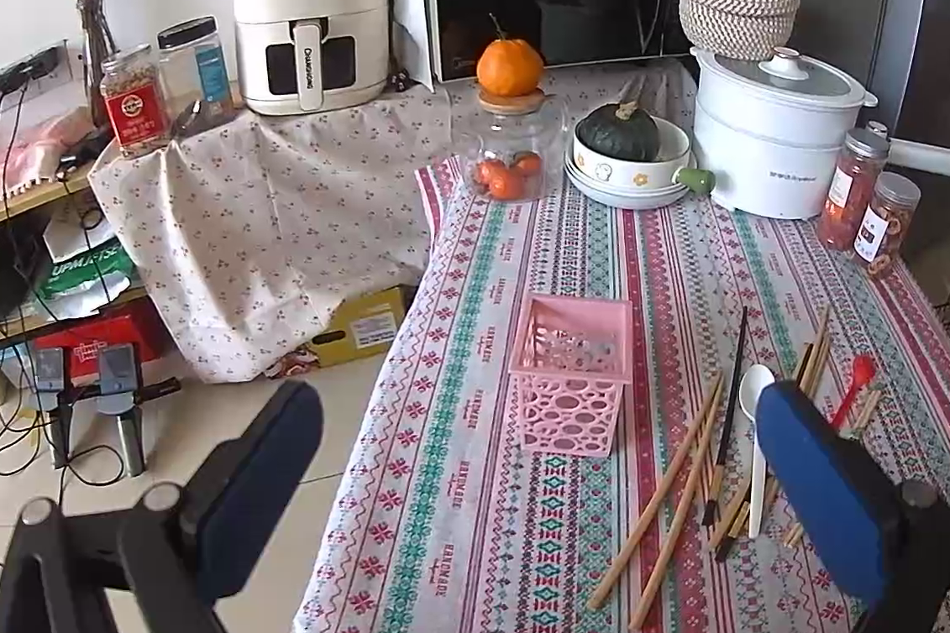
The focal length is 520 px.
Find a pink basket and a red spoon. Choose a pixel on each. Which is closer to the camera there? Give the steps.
Pink basket: at (552, 373), depth ≈ 30.9 cm
Red spoon: at (864, 369), depth ≈ 40.6 cm
Depths: 30.9 < 40.6
Closer to the camera: pink basket
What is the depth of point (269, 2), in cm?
56.6
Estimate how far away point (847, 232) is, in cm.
54.8
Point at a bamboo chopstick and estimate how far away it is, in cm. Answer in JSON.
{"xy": [696, 426], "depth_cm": 37.7}
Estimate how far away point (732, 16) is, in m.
0.56
